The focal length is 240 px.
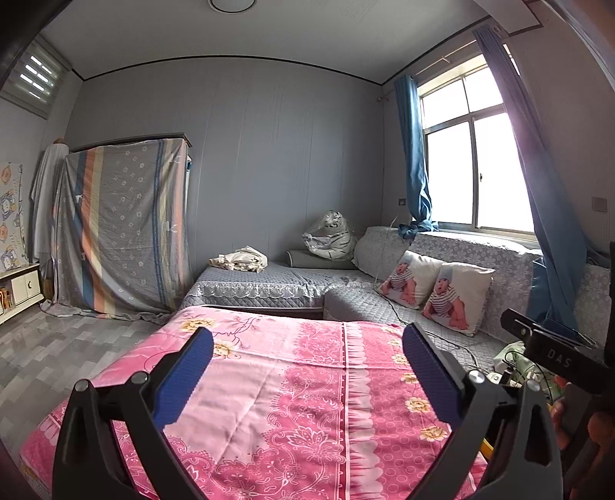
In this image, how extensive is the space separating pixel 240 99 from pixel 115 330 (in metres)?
2.710

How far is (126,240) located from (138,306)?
0.616m

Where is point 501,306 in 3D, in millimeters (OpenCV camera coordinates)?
(1019, 234, 920)

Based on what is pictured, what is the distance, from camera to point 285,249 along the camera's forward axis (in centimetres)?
260.9

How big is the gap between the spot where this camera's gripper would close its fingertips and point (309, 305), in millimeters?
1565

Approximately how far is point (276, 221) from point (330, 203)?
2.163 feet

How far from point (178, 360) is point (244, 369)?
0.432 meters

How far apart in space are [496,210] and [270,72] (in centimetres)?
288.6

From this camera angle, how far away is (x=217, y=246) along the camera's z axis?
94.91 inches

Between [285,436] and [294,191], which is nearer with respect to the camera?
[285,436]

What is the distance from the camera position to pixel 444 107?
1801mm

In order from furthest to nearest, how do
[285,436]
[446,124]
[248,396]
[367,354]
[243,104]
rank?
[243,104] → [446,124] → [367,354] → [248,396] → [285,436]

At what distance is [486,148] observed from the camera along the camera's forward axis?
4.696 feet

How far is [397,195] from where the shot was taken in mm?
2536

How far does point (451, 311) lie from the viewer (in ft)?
3.492

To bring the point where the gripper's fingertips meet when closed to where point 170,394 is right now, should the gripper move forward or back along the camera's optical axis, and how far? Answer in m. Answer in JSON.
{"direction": "back", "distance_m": 0.061}

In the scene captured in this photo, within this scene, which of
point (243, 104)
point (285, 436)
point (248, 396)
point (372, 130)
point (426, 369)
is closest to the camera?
point (426, 369)

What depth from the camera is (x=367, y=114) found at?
2.609 meters

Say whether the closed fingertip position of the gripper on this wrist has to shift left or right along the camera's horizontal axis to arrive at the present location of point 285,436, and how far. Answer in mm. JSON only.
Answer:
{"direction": "left", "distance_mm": 35}

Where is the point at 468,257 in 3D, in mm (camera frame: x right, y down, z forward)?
(1020, -25, 1248)

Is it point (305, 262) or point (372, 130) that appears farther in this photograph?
point (372, 130)

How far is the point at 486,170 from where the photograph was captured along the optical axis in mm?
1480

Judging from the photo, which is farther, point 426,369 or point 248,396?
point 248,396

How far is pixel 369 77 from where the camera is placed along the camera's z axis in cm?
244.5

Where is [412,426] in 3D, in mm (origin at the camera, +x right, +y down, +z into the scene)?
(178, 279, 299)

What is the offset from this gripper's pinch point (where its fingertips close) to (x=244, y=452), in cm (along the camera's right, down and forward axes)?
(-9.1, 23.9, 11.9)

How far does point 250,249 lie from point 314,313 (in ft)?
2.893
